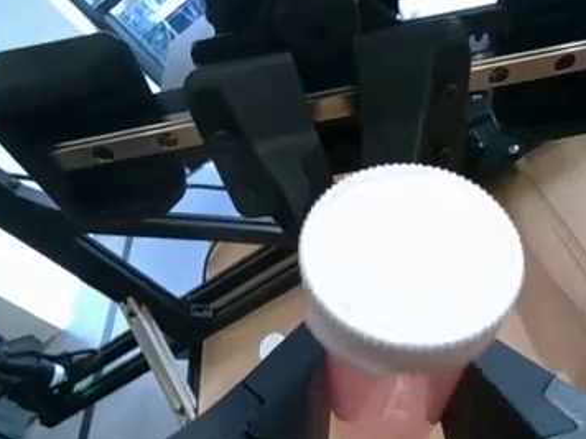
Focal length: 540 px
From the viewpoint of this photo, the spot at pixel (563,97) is 17.0 cm away.
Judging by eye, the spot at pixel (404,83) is 13.4 cm from the camera.
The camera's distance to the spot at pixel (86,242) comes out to 54.6 cm.
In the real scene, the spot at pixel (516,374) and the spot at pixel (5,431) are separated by 257.8 cm, point to point.
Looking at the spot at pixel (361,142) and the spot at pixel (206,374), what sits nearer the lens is the spot at pixel (361,142).
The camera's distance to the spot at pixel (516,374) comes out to 7.5 cm.
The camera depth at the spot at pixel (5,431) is 220.3 cm.
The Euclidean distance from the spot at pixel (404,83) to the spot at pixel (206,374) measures 52.1 cm.
